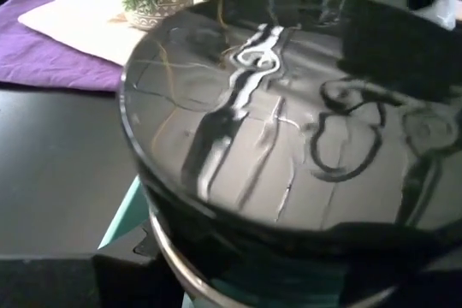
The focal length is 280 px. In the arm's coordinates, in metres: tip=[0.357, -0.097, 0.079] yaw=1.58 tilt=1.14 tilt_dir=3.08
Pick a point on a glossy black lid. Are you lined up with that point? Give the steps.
Glossy black lid: at (306, 122)
Spot straight below the gripper: (244, 205)
Gap right in the image ≈ 0.004 m
Gap up in the image ≈ -0.011 m (measured parallel to the ground, though from here the point appears above the landing spot)
Image right, in the arm's axes = (cos(yaw), sin(yaw)) = (cos(1.58), sin(1.58)) = (-0.009, 1.000)
Image up, in the arm's axes = (-sin(yaw), cos(yaw)) = (-1.000, -0.009)
Move = gap right · image right + gap up · image up = 0.004 · (-0.009, 1.000) + (-0.011) · (-1.000, -0.009) = (0.011, 0.004) m
Goal = tip + move = (0.357, -0.097) + (0.011, 0.004) = (0.368, -0.093) m
Length of the move = √(0.011² + 0.004²) = 0.012 m
Lined up (within 0.02 m)? 0.012 < 0.02, so yes
